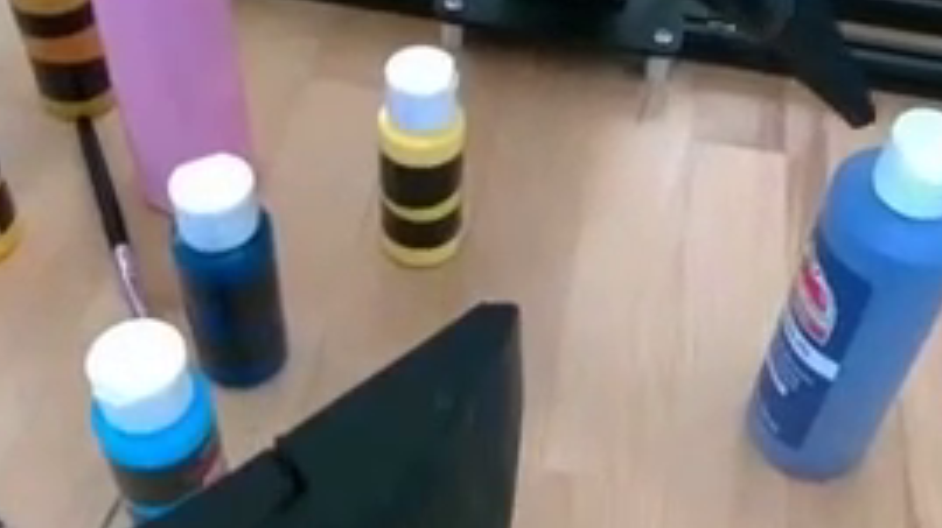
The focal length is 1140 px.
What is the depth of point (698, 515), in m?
0.42
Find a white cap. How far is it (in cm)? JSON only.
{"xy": [926, 155], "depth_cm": 33.9}
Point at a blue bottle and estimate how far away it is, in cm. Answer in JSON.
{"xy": [898, 225], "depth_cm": 34.9}
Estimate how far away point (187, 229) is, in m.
0.38
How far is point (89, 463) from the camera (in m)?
0.41
